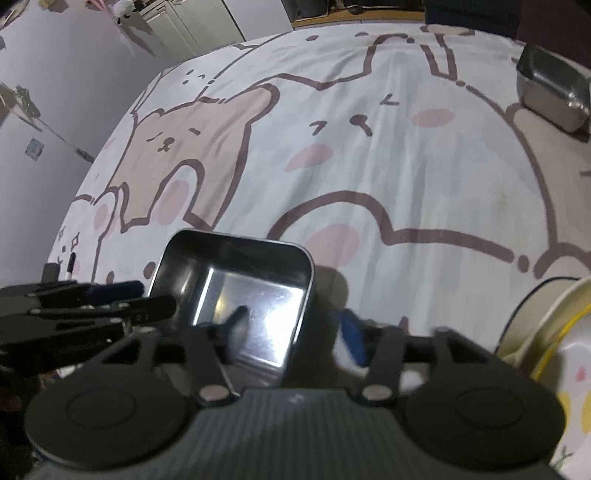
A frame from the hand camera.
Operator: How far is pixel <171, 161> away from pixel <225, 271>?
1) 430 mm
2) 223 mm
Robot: 2)
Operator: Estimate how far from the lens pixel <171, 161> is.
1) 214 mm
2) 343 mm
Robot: 2)
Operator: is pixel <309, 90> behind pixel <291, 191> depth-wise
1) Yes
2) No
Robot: 1)
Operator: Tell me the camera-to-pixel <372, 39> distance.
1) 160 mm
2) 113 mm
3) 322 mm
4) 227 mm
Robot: 3)
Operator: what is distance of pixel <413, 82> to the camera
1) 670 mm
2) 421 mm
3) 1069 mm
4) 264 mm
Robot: 4)
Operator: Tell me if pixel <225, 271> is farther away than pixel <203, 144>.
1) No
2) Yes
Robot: 1)
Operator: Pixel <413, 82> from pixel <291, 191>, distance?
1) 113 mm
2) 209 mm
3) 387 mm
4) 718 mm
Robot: 2)
